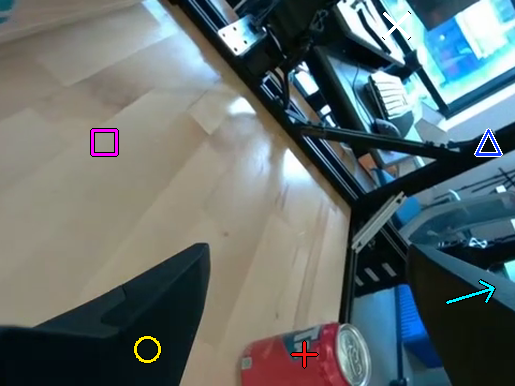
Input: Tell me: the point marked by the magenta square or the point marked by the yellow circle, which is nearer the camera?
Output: the point marked by the yellow circle
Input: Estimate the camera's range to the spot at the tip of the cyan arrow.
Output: 2.8 inches
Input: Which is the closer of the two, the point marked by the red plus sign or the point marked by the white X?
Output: the point marked by the red plus sign
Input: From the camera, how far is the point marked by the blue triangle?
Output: 22.4 inches
